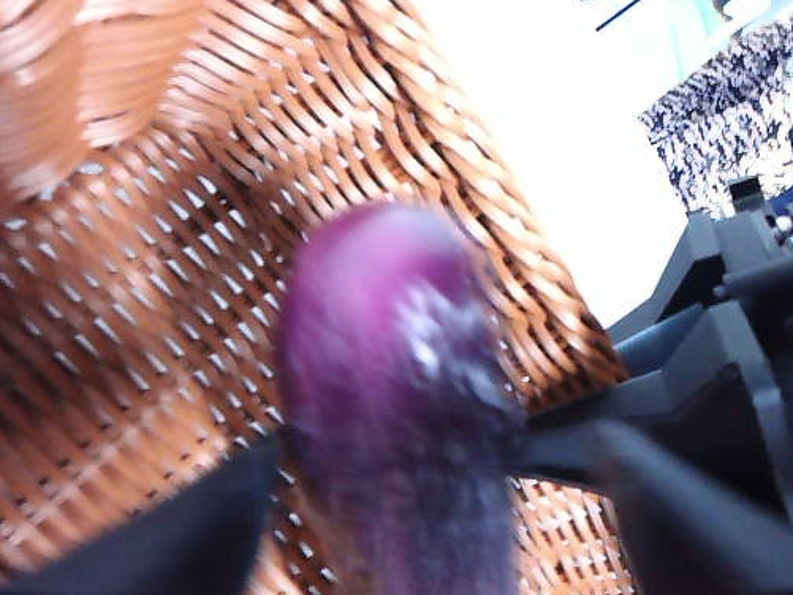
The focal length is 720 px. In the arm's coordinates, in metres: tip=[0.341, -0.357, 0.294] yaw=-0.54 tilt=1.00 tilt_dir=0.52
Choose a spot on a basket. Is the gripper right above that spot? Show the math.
Basket: pixel (130, 303)
Where the gripper would land: (440, 446)
Offset right in the picture ≈ -0.036 m
Offset up in the picture ≈ 0.062 m
Picture right, in the arm's axes = (cos(yaw), sin(yaw)) = (cos(-0.54), sin(-0.54)) = (0.858, -0.514)
Picture up, in the arm's axes = (-sin(yaw), cos(yaw)) = (0.514, 0.858)
Move = offset right × picture right + offset up × picture up = -0.036 × (0.858, -0.514) + 0.062 × (0.514, 0.858) = (0.001, 0.072) m
New position = tip + move = (0.341, -0.357) + (0.001, 0.072) = (0.342, -0.285) m
Length of the move = √(0.001² + 0.072²) = 0.072 m
Lined up (within 0.02 m)? 0.072 ≥ 0.02, so no
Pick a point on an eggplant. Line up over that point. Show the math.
Eggplant: pixel (399, 508)
Where the gripper would land: (440, 446)
Offset right in the picture ≈ -0.008 m
Offset up in the picture ≈ -0.012 m
Picture right, in the arm's axes = (cos(yaw), sin(yaw)) = (cos(-0.54), sin(-0.54)) = (0.858, -0.514)
Picture up, in the arm's axes = (-sin(yaw), cos(yaw)) = (0.514, 0.858)
Move = offset right × picture right + offset up × picture up = -0.008 × (0.858, -0.514) + (-0.012) × (0.514, 0.858) = (-0.013, -0.006) m
New position = tip + move = (0.341, -0.357) + (-0.013, -0.006) = (0.328, -0.363) m
Length of the move = √((-0.013)² + (-0.006)²) = 0.014 m
Lined up already (within 0.02 m)? 0.014 < 0.02, so yes
